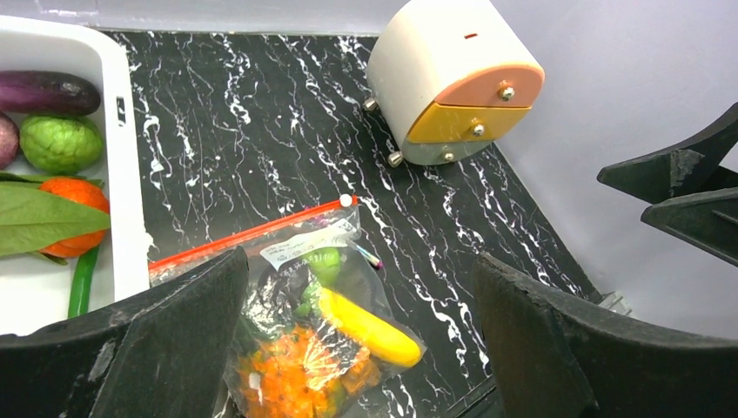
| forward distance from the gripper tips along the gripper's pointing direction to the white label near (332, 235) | 0.199 meters. |
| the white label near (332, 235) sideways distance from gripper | 0.037 meters left. |
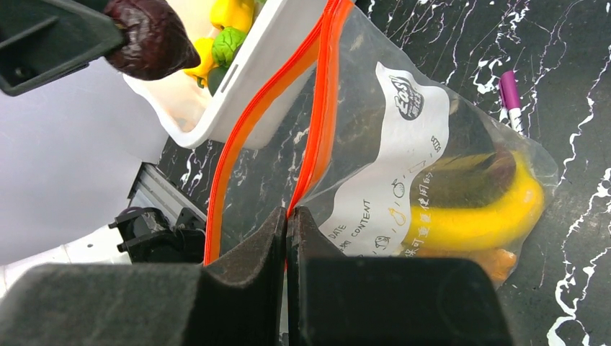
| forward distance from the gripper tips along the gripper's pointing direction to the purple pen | 0.188 meters. |
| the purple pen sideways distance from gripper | 0.220 meters right. |
